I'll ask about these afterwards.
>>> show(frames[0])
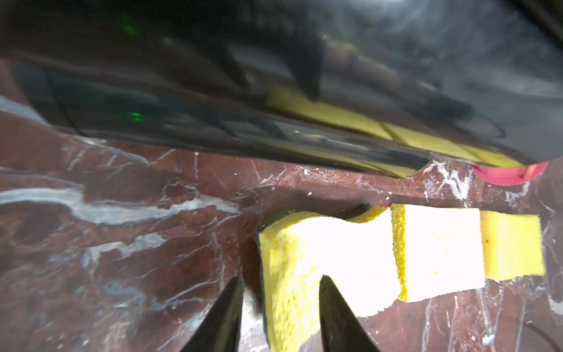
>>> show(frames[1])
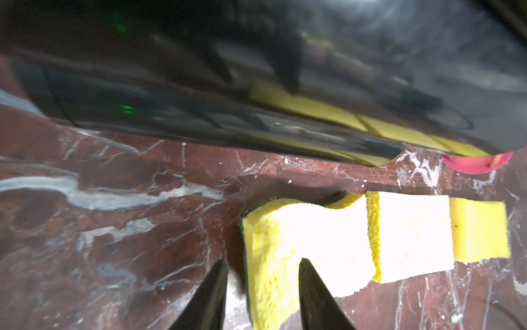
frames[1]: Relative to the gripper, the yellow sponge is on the right.
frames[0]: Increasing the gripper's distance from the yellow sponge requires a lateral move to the left.
